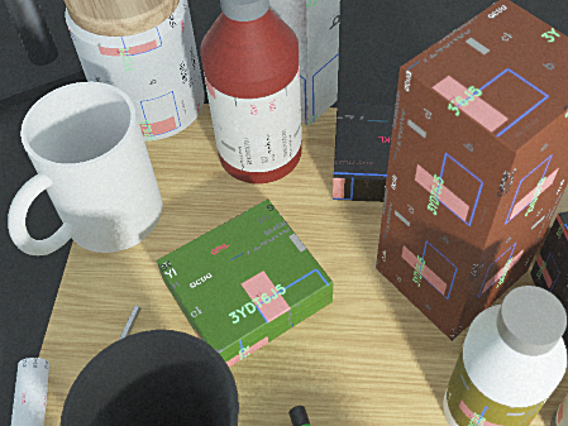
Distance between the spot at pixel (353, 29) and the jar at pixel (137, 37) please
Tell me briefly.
Between the spot at pixel (353, 29) and the jar at pixel (137, 37), the distance is 22.6 centimetres.
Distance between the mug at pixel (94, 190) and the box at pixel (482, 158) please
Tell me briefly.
Between the mug at pixel (94, 190) and the box at pixel (482, 158), the distance is 24.6 centimetres.
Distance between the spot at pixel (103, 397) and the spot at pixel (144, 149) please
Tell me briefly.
Between the spot at pixel (103, 397) and the spot at pixel (144, 149), the distance is 17.0 centimetres.
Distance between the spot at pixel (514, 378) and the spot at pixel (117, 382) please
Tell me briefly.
Between the spot at pixel (514, 378) and the spot at pixel (117, 382), the distance is 19.8 centimetres.
